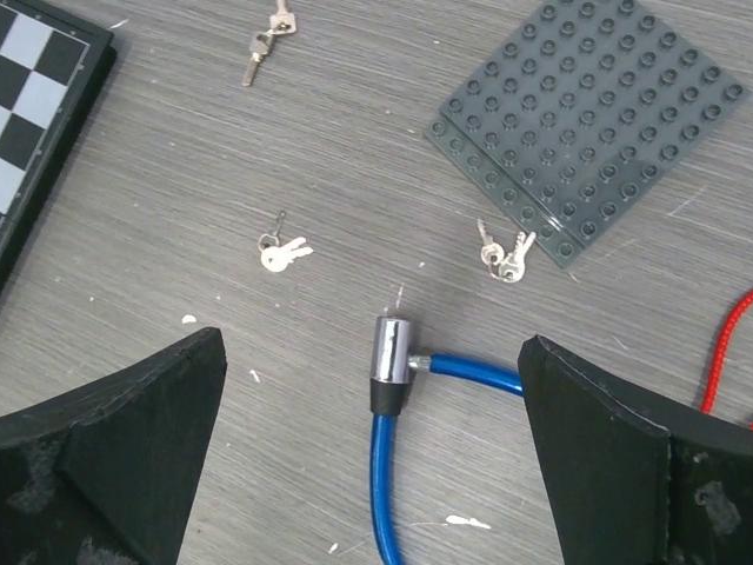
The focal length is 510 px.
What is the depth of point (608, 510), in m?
0.092
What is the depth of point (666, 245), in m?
0.309
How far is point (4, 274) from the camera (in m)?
0.389
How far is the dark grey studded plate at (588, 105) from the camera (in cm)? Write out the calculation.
Actual size ≈ 14.3 cm
Edge pixels: (493, 201), (668, 26)
Size in pixels = √((668 − 493)² + (201 − 26)²) = 247 px
Distance = focal length × actual size / size in pixels = 510 × 14.3 / 247 = 29.5 cm
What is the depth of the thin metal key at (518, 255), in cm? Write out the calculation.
Actual size ≈ 3.4 cm
Edge pixels: (505, 282), (529, 233)
Size in pixels = √((529 − 505)² + (282 − 233)²) = 55 px
Distance = focal length × actual size / size in pixels = 510 × 3.4 / 55 = 31.5 cm
